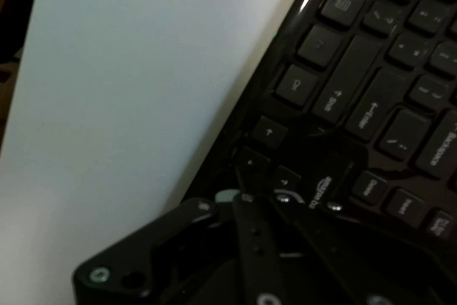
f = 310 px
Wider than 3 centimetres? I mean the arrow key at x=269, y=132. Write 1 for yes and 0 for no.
0
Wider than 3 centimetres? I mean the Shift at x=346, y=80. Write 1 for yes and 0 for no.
0
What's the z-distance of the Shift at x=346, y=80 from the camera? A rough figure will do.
16 centimetres
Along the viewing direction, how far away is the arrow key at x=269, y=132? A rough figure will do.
17 centimetres
